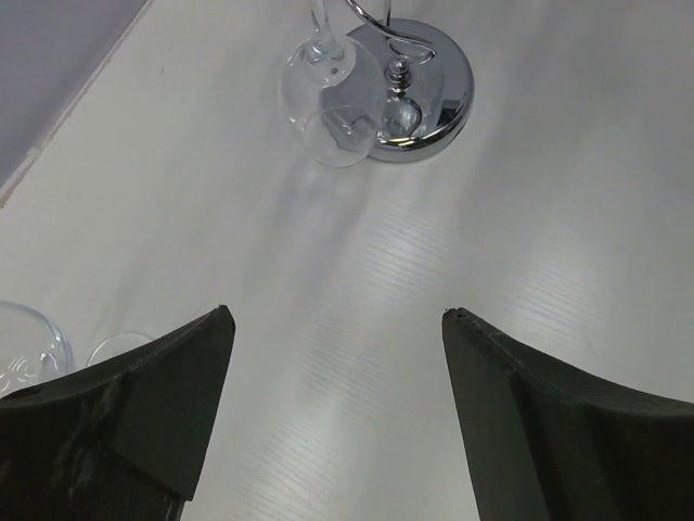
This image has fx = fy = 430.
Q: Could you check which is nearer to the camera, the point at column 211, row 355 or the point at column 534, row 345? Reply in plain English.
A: It looks like the point at column 211, row 355 is nearer.
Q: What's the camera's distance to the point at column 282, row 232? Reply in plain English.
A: Its depth is about 37.8 centimeters.
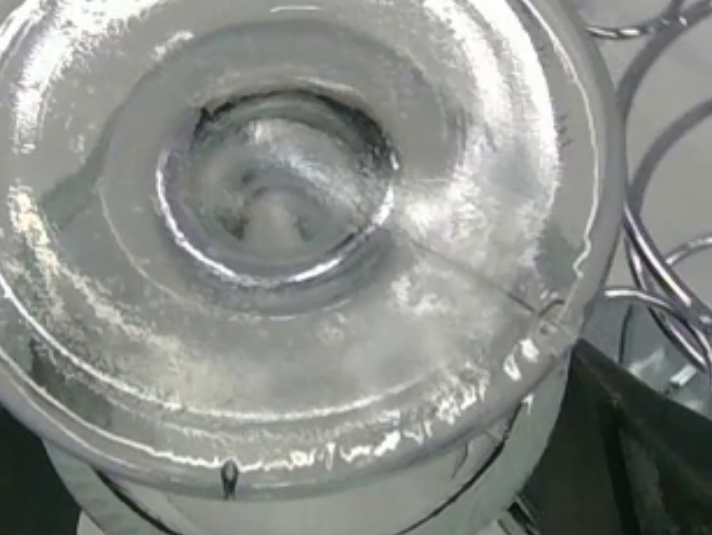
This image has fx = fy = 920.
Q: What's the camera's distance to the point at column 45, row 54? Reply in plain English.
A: Its depth is about 9.9 centimeters.
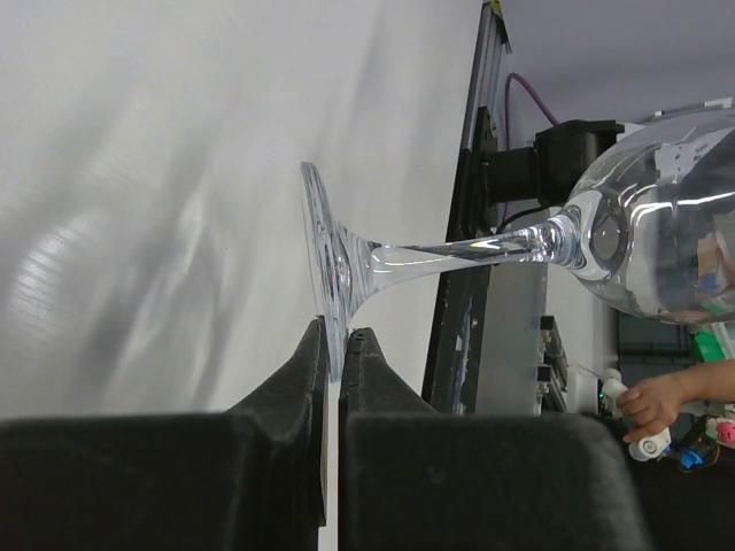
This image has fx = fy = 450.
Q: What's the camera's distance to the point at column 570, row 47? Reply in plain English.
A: Its depth is about 71.9 centimeters.
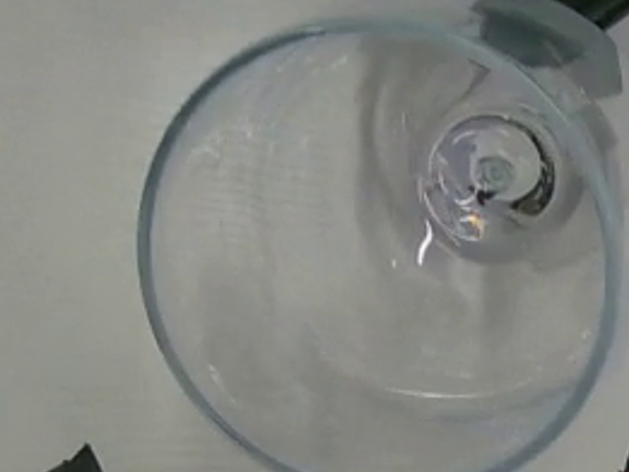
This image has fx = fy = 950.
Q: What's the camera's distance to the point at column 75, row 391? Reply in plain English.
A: Its depth is about 31.7 centimeters.
